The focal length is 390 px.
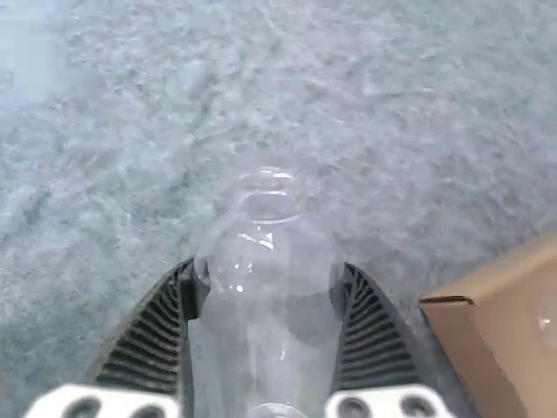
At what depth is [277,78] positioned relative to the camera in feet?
0.837

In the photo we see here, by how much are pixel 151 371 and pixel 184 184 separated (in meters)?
0.155

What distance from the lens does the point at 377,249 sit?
23.0cm

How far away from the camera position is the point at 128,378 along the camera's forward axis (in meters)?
0.081

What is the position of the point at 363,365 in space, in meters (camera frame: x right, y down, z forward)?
(0.020, 0.035, 0.087)

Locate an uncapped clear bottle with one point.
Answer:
(265,248)

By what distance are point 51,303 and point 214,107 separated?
14.2 centimetres

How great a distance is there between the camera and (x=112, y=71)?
24.5 centimetres

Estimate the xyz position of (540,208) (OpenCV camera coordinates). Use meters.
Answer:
(0.164, 0.002, 0.246)

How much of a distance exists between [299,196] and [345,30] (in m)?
0.128

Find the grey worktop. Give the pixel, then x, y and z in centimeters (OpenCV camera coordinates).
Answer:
(435,104), at (10.5, -6.6, 26.0)

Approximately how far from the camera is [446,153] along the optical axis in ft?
0.823

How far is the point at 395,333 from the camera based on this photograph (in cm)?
9.6

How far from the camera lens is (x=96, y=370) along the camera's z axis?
0.267 ft

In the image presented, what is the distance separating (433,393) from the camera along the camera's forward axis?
0.076 m

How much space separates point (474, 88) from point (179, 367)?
0.862 feet
